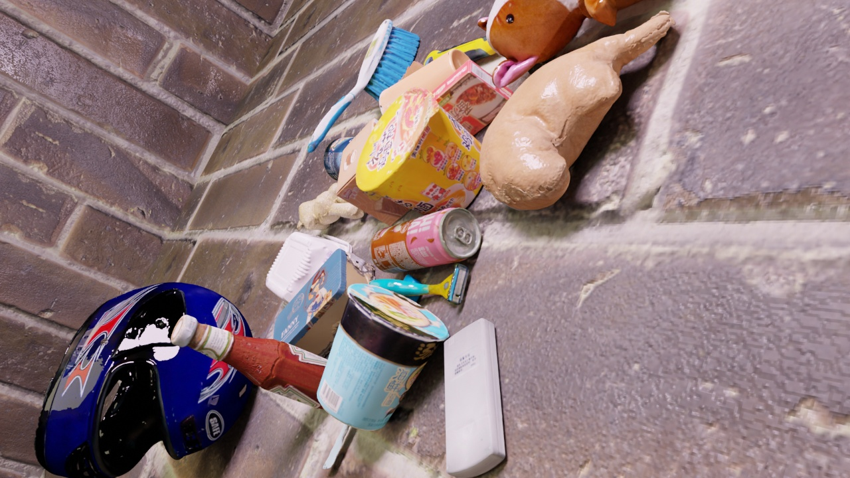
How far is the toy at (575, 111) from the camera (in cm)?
57.7
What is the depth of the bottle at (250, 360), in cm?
71.1
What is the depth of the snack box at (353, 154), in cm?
83.1
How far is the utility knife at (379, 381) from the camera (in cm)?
68.8
